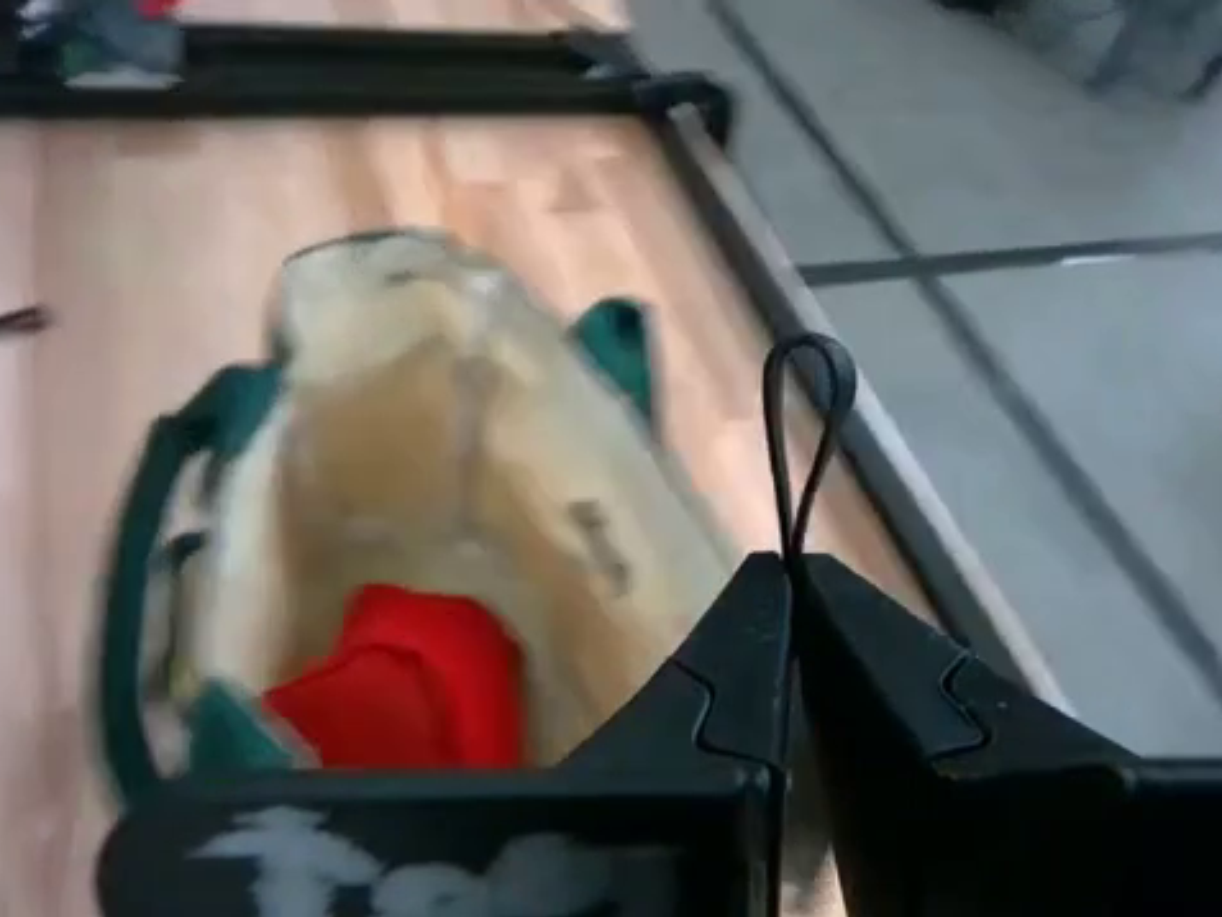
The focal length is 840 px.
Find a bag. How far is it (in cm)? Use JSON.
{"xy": [434, 459], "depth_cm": 31.0}
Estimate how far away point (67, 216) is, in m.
0.410
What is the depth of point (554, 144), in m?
0.551
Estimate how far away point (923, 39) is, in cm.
295.1
